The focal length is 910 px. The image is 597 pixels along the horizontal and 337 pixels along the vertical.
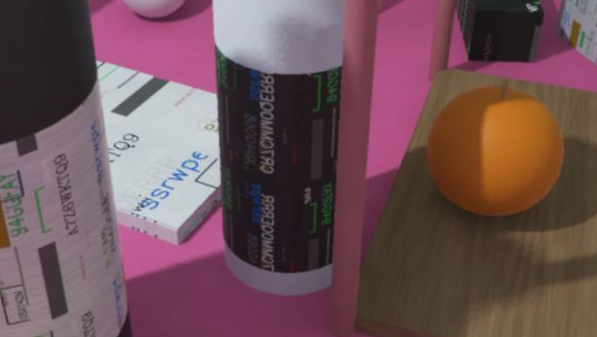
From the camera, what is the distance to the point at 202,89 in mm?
620

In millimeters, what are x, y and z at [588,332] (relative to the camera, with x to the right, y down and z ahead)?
(135, 76, 429)

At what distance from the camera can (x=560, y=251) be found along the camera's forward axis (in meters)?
0.475

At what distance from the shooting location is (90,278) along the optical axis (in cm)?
34.9

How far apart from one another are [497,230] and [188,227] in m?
0.167

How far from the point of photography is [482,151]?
45.7 centimetres

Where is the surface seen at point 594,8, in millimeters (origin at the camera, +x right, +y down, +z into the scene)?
(206, -111, 642)

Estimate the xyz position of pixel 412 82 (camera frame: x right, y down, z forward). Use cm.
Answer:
(7.8, -5.9, 63.0)

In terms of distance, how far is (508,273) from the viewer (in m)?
0.460

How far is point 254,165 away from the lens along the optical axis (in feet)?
1.370

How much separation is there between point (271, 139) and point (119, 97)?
0.700 feet

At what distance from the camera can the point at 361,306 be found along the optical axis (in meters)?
0.440

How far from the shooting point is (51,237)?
32.3cm

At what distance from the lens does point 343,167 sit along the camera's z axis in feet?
1.245
